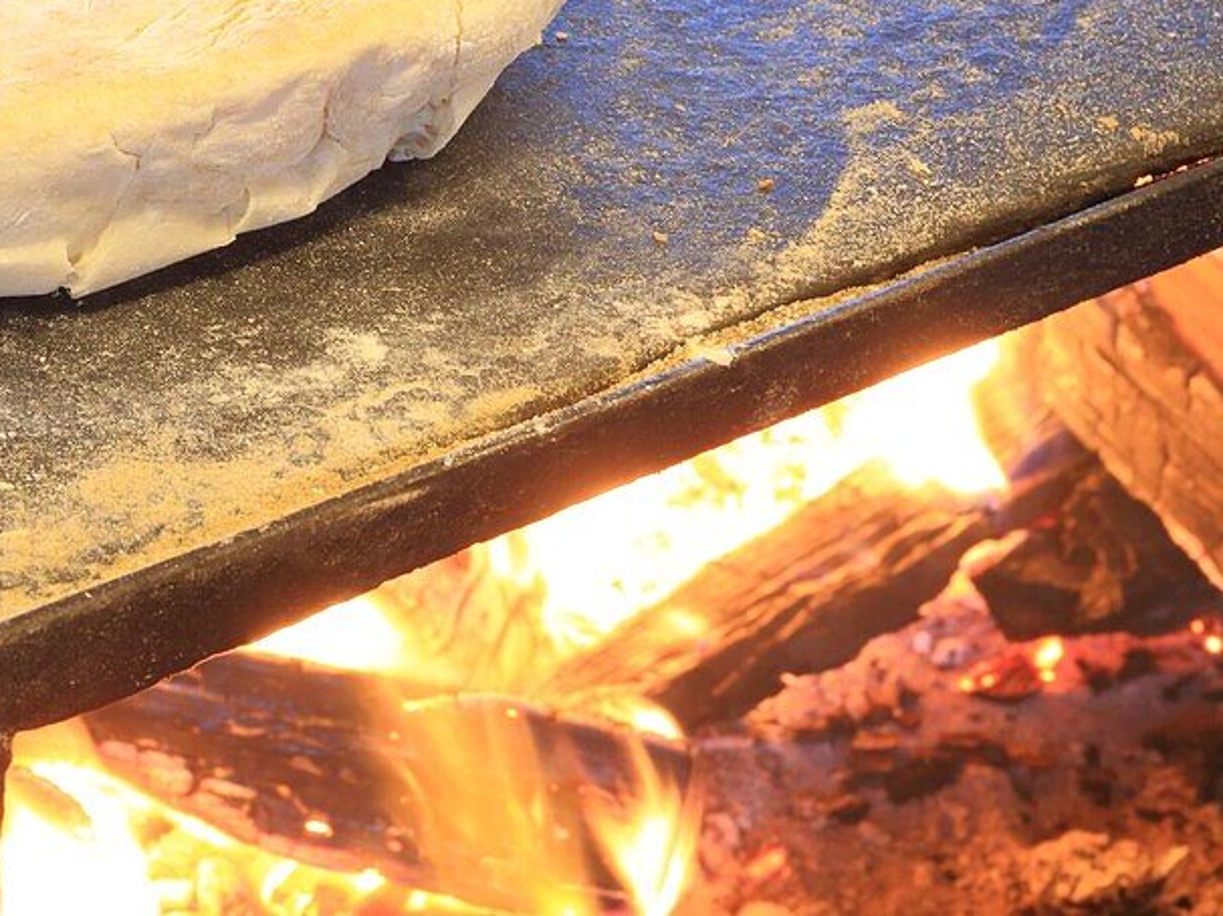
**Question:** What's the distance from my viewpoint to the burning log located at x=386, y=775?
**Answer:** 750 mm

